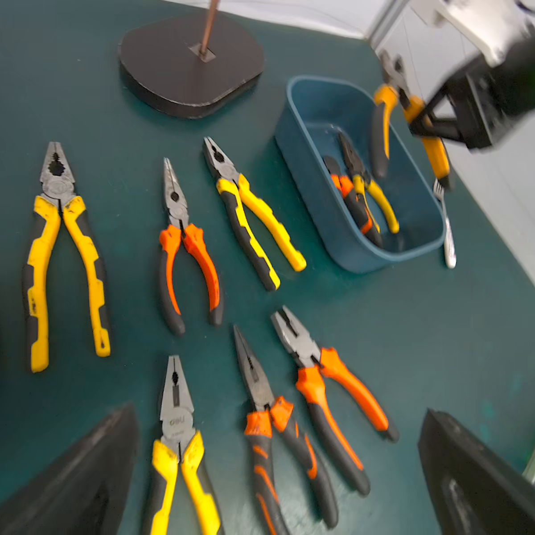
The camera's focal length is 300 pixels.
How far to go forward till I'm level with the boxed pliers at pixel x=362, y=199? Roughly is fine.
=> About 34 cm, forward only.
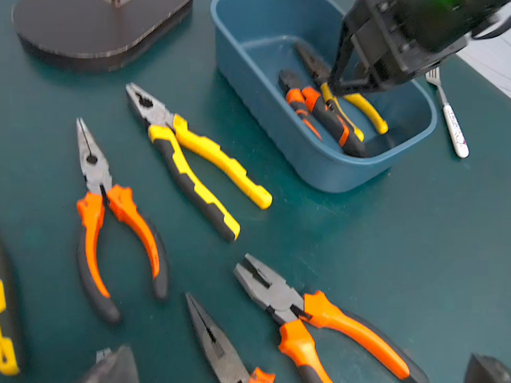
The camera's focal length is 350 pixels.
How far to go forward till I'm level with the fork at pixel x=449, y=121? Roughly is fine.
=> About 38 cm, forward only.
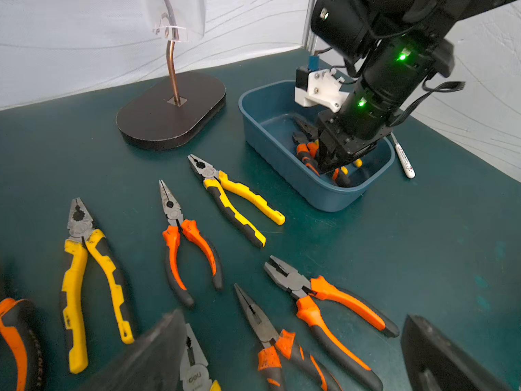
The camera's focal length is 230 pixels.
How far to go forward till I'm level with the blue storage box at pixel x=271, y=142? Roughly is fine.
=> About 26 cm, forward only.
